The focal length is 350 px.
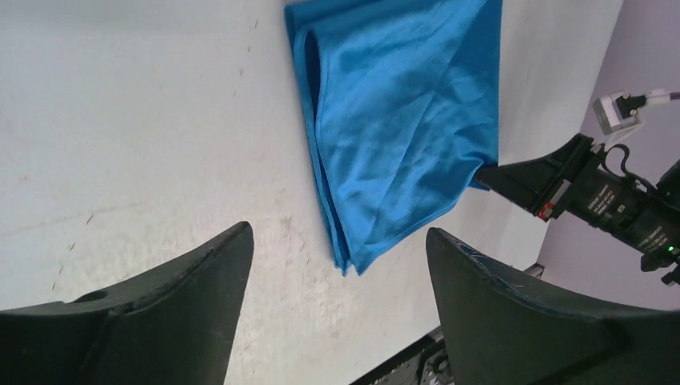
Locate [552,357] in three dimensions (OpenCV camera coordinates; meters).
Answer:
(0.038, 0.029, 0.062)

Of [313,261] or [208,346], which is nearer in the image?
[208,346]

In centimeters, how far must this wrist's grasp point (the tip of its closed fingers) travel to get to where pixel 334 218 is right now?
17.1

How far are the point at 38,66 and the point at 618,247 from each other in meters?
0.850

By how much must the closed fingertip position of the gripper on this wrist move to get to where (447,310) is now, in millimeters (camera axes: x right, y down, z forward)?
(39, 23, -28)

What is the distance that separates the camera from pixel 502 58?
40.0 centimetres

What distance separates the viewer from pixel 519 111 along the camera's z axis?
0.468m

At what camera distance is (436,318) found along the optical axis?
1.779 ft

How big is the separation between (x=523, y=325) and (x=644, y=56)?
718 millimetres

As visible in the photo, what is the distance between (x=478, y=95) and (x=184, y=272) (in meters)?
0.359

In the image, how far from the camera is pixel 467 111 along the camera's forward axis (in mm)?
376

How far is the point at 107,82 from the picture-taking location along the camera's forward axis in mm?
186

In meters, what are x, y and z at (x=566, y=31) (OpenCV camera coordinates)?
(0.309, -0.223, 0.469)

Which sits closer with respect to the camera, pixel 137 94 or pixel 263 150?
pixel 137 94

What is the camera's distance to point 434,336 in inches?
22.20

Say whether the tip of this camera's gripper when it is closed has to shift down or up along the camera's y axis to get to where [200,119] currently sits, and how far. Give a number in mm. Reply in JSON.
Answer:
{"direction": "up", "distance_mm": 66}

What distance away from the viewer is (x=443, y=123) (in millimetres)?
368

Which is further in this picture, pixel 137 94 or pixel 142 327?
pixel 137 94

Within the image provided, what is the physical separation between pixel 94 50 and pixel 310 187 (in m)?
0.171

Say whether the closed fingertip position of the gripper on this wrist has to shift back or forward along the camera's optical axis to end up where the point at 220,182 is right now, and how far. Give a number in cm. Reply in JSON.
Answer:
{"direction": "forward", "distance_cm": 9.6}

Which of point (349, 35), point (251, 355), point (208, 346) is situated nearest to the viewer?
point (208, 346)

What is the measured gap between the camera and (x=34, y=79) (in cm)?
16.8

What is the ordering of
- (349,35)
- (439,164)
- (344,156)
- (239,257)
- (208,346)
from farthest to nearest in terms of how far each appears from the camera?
1. (439,164)
2. (344,156)
3. (349,35)
4. (239,257)
5. (208,346)

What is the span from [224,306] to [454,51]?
31.2 centimetres

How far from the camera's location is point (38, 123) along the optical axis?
0.573 feet

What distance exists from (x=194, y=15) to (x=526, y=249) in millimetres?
692

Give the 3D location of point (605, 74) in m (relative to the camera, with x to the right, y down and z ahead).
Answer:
(0.468, -0.211, 0.605)
